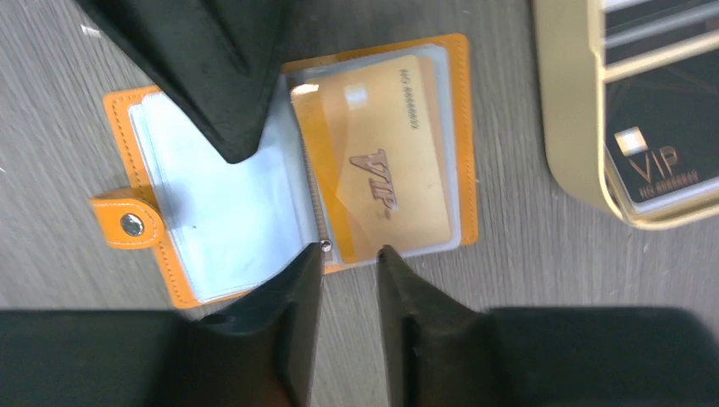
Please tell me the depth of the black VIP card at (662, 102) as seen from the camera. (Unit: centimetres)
The black VIP card at (662, 102) sits about 15.3 cm away.
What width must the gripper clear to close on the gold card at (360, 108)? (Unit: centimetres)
5.6 cm or so.
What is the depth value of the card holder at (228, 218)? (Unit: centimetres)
The camera is 16.0 cm from the card holder at (228, 218).
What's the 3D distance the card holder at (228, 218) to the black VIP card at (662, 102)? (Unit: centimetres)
About 19.2 cm, straight-line.
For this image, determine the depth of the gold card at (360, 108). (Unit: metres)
Depth: 0.152 m.
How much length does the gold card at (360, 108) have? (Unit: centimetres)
It's about 8.4 cm long.
